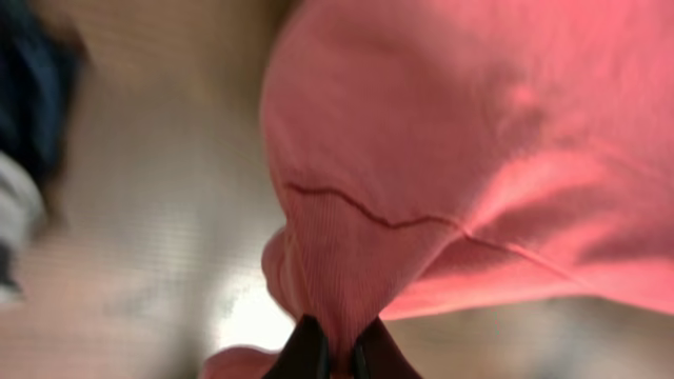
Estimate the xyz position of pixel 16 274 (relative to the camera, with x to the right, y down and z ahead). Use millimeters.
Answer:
(-285, 74, 299)

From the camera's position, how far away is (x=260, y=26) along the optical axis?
11.88 inches

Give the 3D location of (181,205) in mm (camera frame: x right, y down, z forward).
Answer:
(-149, 15, 322)

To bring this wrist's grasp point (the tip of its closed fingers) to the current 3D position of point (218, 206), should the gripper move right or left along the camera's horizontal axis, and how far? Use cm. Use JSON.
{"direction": "left", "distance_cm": 11.6}

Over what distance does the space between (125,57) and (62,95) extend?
0.057 meters

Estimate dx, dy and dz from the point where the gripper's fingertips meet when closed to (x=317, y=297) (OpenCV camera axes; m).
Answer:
(-0.004, -0.007, -0.010)

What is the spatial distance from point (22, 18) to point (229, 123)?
160 mm

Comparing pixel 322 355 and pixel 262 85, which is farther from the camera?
pixel 262 85

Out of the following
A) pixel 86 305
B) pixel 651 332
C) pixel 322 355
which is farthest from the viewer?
pixel 651 332

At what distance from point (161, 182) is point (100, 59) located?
111 mm

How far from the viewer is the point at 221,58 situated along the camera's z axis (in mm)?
300

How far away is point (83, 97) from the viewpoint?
0.922ft

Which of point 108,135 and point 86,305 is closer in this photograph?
point 108,135

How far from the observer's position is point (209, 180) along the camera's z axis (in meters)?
0.323

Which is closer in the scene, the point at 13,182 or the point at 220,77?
the point at 13,182

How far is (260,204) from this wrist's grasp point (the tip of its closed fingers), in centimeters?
25.9

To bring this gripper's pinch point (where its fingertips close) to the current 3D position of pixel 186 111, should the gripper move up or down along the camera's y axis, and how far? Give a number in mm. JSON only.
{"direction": "up", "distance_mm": 104}

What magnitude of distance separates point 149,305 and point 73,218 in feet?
0.353

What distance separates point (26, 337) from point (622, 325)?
78.5cm

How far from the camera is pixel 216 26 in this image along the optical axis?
293 millimetres

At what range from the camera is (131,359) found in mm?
345

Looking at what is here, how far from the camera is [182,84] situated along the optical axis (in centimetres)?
29.7

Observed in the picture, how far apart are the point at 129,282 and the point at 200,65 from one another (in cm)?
21.6

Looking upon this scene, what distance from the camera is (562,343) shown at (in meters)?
0.518

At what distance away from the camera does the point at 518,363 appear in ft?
1.645

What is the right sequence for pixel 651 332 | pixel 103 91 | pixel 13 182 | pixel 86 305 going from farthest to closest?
pixel 651 332, pixel 86 305, pixel 103 91, pixel 13 182

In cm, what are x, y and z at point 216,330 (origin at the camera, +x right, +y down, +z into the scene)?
(-13.1, 14.9, 36.2)
